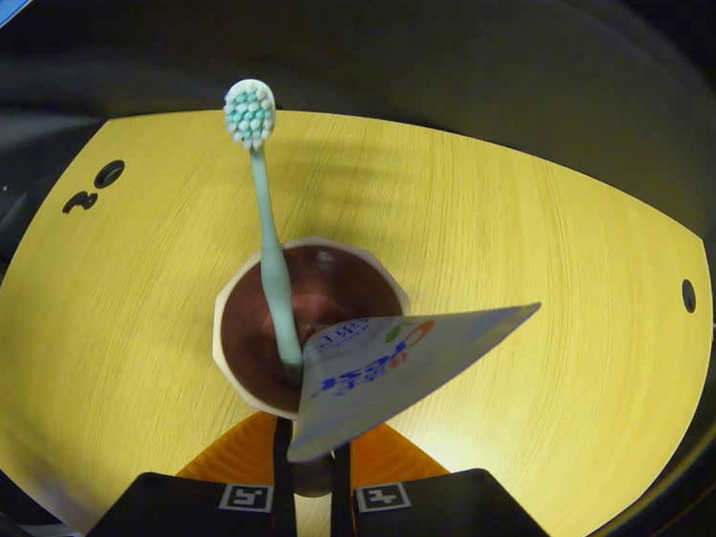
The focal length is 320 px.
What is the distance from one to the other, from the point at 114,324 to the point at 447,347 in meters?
0.313

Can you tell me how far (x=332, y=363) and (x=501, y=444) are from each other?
218 mm

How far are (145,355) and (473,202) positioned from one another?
35.9 cm

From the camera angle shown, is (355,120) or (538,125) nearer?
(538,125)

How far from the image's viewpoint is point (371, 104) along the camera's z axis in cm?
30.3

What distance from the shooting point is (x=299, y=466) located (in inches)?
3.23

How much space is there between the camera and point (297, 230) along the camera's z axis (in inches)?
11.04

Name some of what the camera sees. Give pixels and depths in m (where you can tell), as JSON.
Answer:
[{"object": "cup", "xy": [311, 325]}, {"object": "toothpaste", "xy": [388, 364], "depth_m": 0.080}, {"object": "toothbrush", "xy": [266, 219]}]

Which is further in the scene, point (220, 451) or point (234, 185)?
point (234, 185)

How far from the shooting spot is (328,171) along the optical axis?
1.008ft

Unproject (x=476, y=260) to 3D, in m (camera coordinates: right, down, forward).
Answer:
(0.110, -0.008, 0.270)

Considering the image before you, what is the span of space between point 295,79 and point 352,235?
0.201 meters

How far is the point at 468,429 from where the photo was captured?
0.213m

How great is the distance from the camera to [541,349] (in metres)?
0.238

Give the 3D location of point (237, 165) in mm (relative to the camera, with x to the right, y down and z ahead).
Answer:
(-132, -133, 312)

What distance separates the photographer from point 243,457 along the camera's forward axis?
0.082 metres

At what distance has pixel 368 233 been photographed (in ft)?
0.918

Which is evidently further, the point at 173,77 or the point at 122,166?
the point at 122,166
